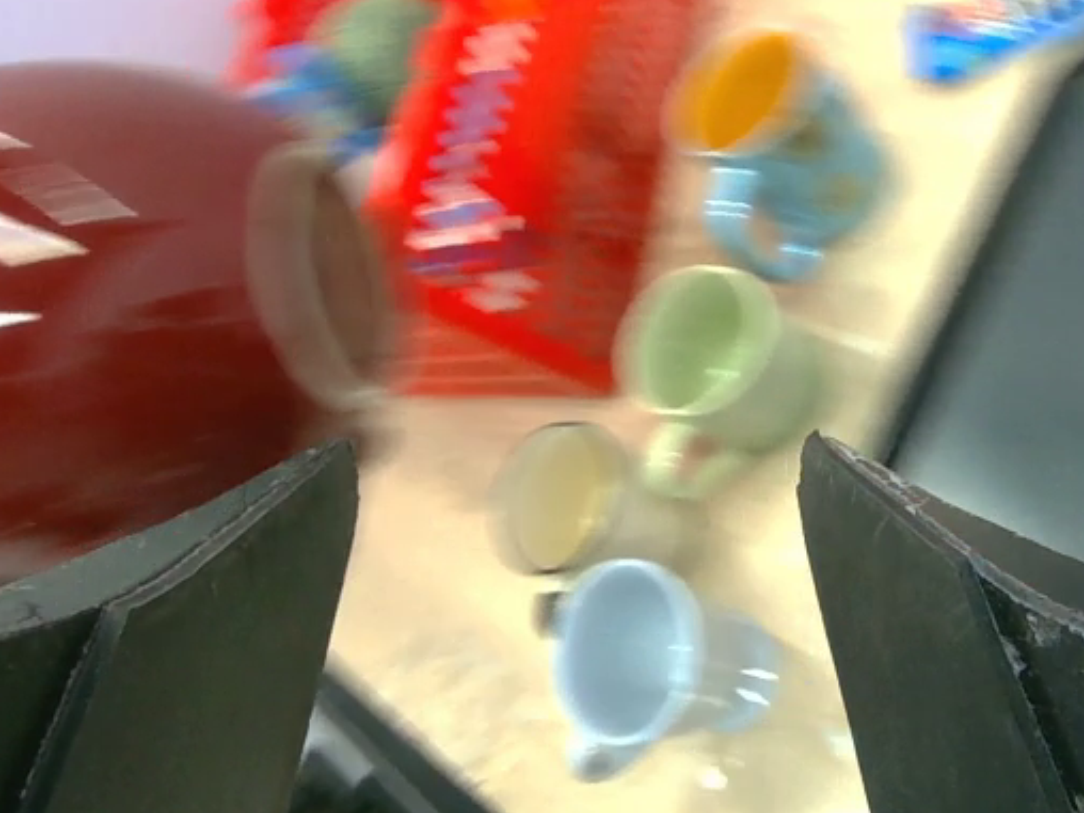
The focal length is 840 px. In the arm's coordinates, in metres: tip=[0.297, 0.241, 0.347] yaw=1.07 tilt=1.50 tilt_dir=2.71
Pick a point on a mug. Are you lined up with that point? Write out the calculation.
Mug: pixel (654, 664)
Spot straight below the gripper: (1071, 724)
Error right in the image ≈ -0.190 m
Error up in the image ≈ 0.049 m
Image right, in the arm's axes = (cos(yaw), sin(yaw)) = (cos(1.07), sin(1.07)) = (0.480, 0.877)
Image up, in the arm's axes = (-sin(yaw), cos(yaw)) = (-0.877, 0.480)
Move = error right × image right + error up × image up = -0.190 × (0.480, 0.877) + 0.049 × (-0.877, 0.480) = (-0.134, -0.143) m
New position = tip + move = (0.297, 0.241) + (-0.134, -0.143) = (0.163, 0.098) m
Distance to move = √((-0.134)² + (-0.143)²) = 0.196 m
Lined up (within 0.02 m)? 0.196 ≥ 0.02, so no
